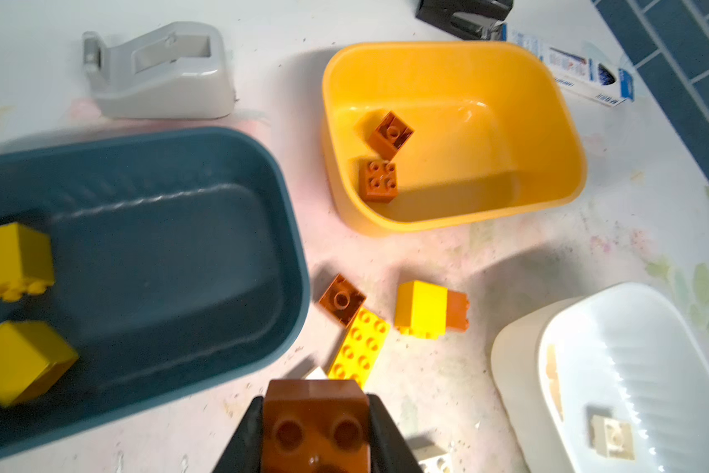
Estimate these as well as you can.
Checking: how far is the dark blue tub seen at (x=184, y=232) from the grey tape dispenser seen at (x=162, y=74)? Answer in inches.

4.7 in.

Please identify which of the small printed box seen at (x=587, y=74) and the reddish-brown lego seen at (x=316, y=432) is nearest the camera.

The reddish-brown lego.

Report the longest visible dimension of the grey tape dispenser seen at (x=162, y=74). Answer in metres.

0.111 m.

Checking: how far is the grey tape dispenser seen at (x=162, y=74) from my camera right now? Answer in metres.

0.224 m.

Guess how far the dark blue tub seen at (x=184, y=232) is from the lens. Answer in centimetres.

24.5 cm.

